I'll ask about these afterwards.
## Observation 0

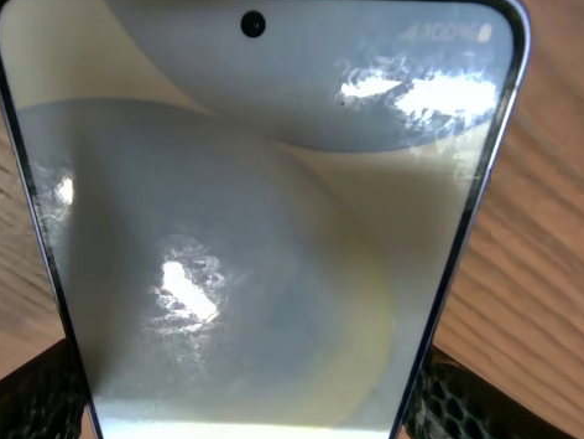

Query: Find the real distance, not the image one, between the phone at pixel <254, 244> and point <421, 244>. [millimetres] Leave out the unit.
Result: 28
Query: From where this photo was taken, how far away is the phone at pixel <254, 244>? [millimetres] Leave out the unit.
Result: 68
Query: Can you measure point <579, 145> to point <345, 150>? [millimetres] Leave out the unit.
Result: 73
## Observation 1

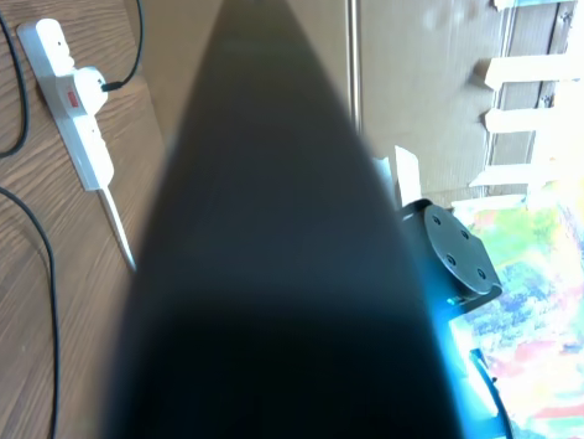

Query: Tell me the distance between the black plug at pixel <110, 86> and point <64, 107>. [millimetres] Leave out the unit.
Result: 64
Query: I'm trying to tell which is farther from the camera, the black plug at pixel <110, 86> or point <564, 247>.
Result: point <564, 247>
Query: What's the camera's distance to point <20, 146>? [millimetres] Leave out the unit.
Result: 387
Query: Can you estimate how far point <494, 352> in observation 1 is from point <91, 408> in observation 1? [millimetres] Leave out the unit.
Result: 1299
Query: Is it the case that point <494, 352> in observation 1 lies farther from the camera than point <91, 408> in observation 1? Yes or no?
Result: yes
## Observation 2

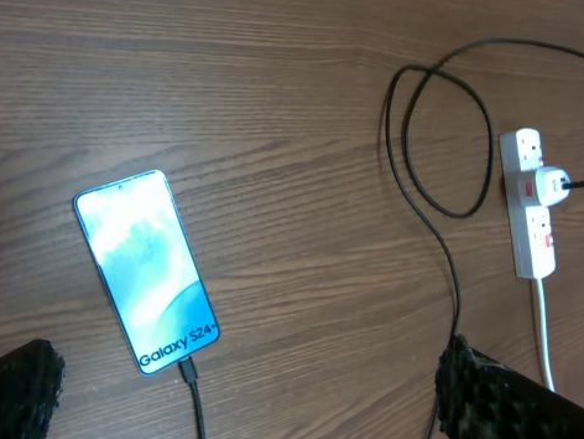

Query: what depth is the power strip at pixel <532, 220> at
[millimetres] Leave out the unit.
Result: 581
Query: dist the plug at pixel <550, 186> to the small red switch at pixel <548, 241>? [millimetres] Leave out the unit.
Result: 91
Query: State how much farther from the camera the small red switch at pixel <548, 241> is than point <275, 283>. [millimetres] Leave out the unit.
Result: 203
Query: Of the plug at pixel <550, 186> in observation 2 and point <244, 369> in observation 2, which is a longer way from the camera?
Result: plug at pixel <550, 186> in observation 2
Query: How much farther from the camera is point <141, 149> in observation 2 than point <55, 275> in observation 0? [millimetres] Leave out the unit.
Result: 262
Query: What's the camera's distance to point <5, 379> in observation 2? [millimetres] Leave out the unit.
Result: 72
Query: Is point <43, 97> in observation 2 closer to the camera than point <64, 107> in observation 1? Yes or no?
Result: yes
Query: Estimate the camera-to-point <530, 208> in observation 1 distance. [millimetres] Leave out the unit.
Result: 1084
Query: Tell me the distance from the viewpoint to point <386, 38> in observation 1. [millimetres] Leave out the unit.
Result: 844
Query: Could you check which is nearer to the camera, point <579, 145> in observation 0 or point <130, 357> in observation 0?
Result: point <130, 357> in observation 0
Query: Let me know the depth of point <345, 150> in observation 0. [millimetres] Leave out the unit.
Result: 62
